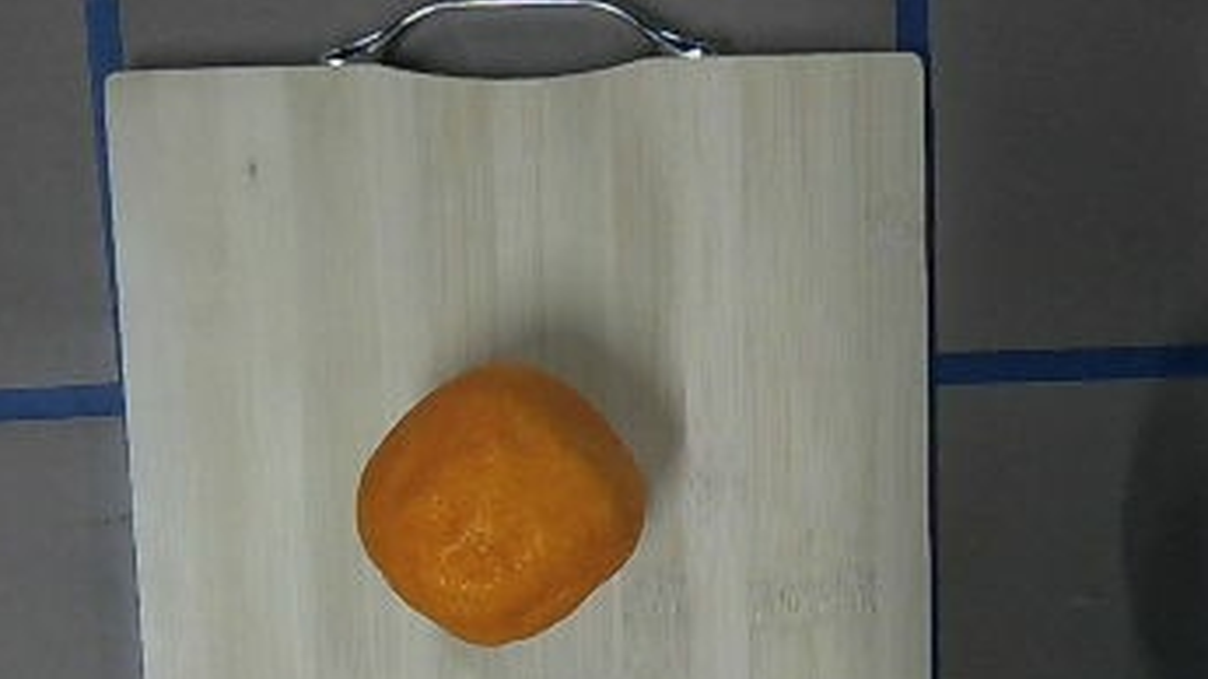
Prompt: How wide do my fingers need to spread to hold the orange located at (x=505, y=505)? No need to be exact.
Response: Roughly 8cm.

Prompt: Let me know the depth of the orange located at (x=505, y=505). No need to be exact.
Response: I'd say 42cm.

